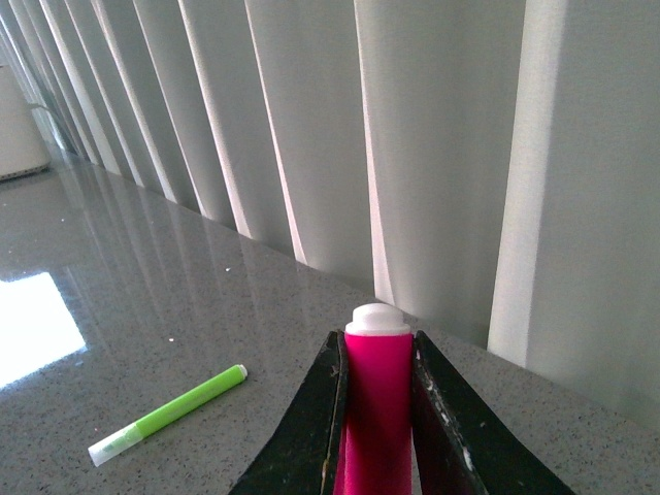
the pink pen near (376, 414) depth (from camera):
8.5 centimeters
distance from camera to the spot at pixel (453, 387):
7.7 centimeters
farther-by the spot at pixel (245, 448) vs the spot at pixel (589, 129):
6.5 centimeters
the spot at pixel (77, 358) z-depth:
44.9 centimeters
